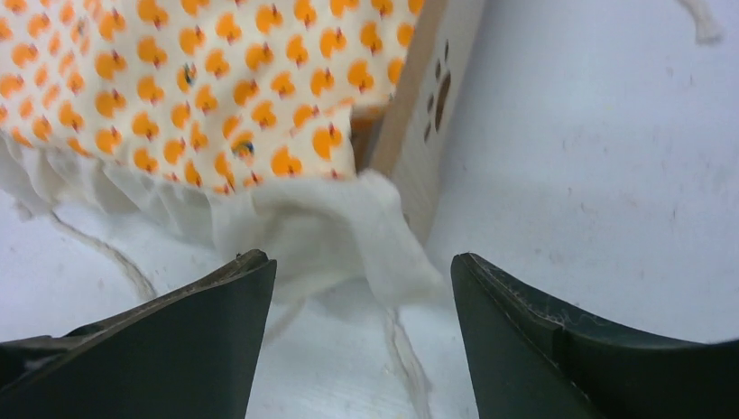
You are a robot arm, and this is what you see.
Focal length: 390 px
distance from the surface at (174, 36) to the surface at (362, 81) - 4 inches
d(the surface at (96, 27), the surface at (609, 18)) - 15 inches
distance from camera to the surface at (164, 125) - 9 inches
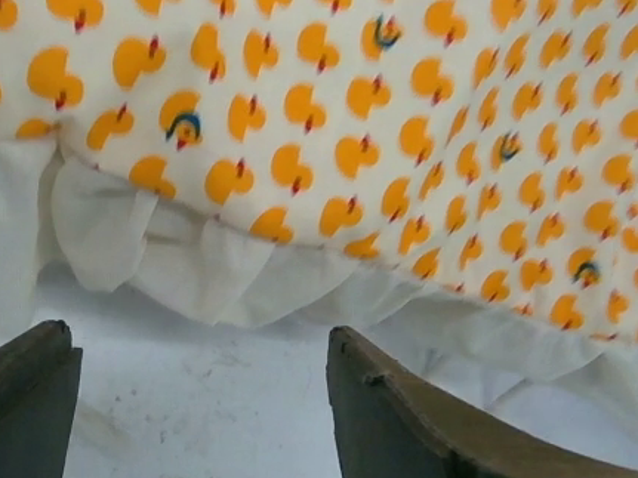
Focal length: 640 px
distance from the surface at (382, 281) to the surface at (342, 142) - 3 inches
d(the surface at (71, 79), the surface at (524, 126)) - 7 inches
distance from camera to the surface at (483, 271) - 11 inches
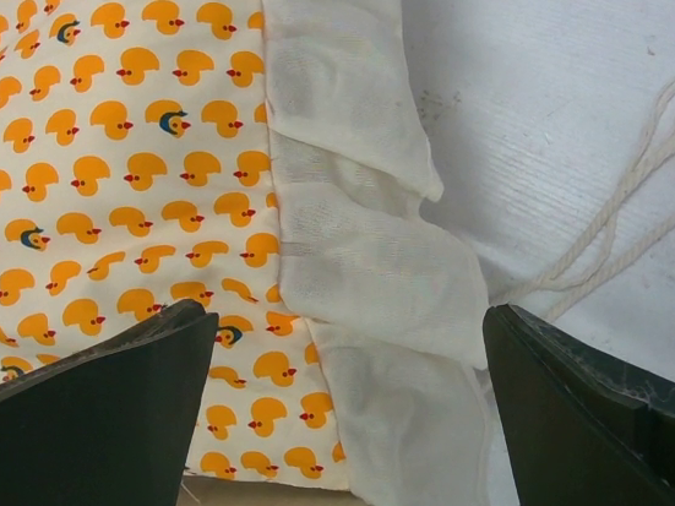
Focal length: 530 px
distance from the surface at (591, 460) to the surface at (333, 103) - 7 inches
d(the surface at (207, 201), the surface at (533, 338)) - 6 inches
distance from camera to the surface at (591, 460) - 3 inches
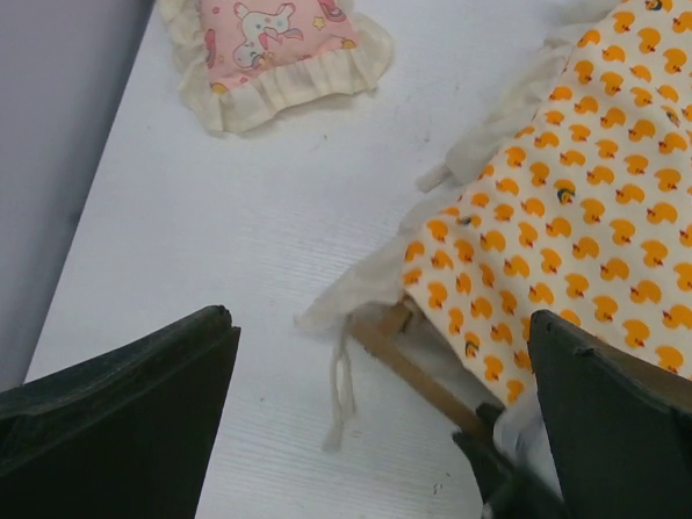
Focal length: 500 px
distance from the surface at (372, 17) to the surface at (139, 186) - 11 inches
d(the surface at (653, 475), the surface at (6, 360)) - 20 inches
distance from camera to the surface at (53, 304) - 18 inches
